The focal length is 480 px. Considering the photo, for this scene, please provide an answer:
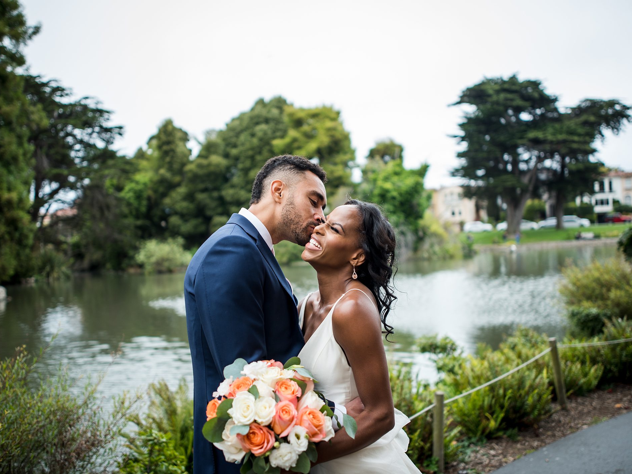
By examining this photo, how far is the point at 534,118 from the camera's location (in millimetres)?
45194

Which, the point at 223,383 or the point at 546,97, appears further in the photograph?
the point at 546,97

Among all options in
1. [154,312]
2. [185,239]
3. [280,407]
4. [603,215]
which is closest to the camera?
[280,407]

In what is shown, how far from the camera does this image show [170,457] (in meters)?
3.58

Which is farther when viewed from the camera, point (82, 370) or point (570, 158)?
point (570, 158)

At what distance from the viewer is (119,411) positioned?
384 centimetres

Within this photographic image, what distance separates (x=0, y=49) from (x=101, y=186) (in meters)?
16.7

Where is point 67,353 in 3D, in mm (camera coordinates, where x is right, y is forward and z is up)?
(-5656, 10971, -2659)

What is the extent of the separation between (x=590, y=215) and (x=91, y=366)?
209ft

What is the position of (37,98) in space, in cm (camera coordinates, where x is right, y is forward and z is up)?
(-1814, 3137, 904)

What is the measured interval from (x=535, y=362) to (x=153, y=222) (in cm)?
4418

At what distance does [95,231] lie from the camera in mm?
35964

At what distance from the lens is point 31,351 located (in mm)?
10554

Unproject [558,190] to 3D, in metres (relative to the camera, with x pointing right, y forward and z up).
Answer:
(23.40, 46.11, 4.53)

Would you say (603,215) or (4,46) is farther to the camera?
(603,215)

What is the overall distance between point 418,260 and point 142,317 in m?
25.2

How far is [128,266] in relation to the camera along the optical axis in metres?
39.4

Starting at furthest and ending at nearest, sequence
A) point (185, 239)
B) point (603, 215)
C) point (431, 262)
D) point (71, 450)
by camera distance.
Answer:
1. point (603, 215)
2. point (185, 239)
3. point (431, 262)
4. point (71, 450)

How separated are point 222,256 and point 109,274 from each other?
39095 mm

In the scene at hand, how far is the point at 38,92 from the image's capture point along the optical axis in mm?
31067

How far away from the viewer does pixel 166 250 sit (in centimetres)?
3668

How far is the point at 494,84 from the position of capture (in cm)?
4531

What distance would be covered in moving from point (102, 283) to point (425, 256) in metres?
23.4
